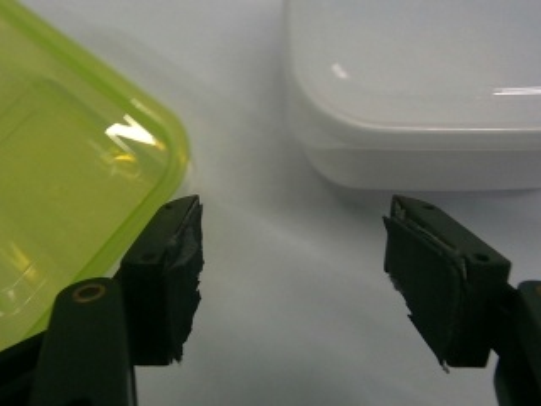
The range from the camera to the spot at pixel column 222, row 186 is 18cm.
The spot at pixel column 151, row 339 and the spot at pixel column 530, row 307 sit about 7cm from each other.
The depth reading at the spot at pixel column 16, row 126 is 20cm.
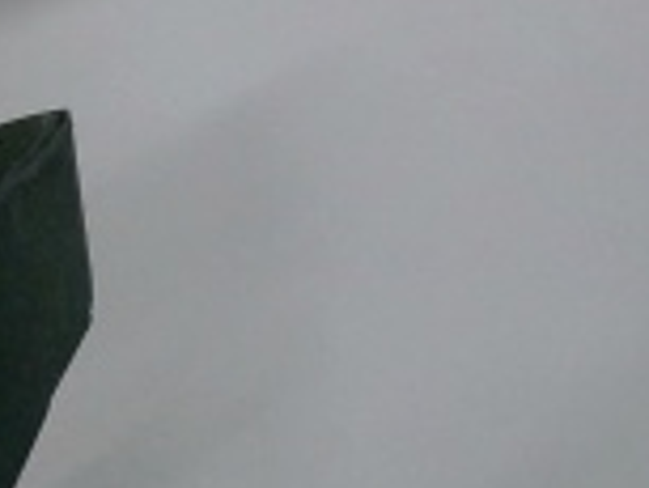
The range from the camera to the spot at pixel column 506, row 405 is 20cm.
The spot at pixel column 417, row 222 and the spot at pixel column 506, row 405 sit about 4cm from each other.
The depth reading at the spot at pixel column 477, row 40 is 24cm.
